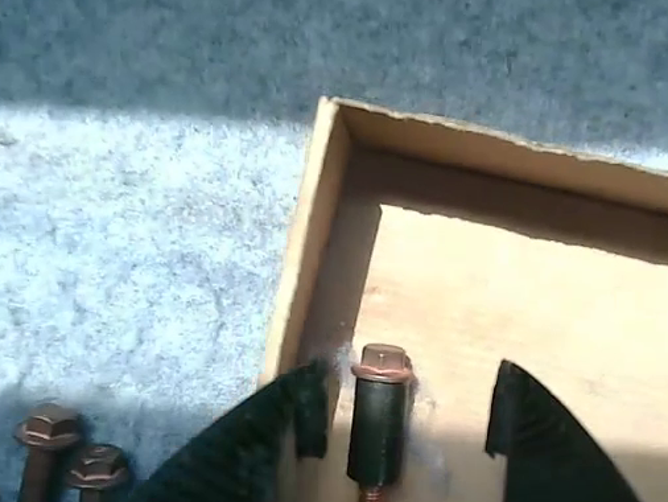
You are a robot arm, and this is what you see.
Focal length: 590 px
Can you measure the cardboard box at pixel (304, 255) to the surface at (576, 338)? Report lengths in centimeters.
10.6 centimetres
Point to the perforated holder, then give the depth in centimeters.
I don't see a perforated holder.
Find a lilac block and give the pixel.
I don't see the lilac block anywhere in the frame.
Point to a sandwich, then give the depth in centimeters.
I can't see the sandwich here.
